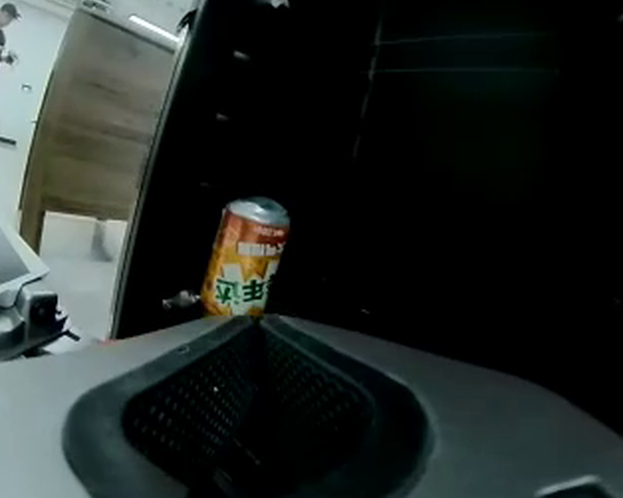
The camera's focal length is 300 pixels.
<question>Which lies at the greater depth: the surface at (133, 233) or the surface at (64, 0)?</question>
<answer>The surface at (64, 0).</answer>
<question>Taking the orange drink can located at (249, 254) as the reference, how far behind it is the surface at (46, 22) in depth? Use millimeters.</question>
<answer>2260mm.</answer>
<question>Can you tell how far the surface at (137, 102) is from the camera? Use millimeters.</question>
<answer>694mm.</answer>
